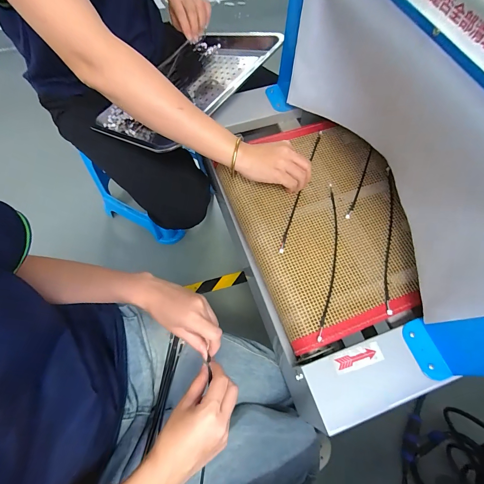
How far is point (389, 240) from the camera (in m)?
0.477
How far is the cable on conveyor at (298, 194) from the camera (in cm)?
52.3
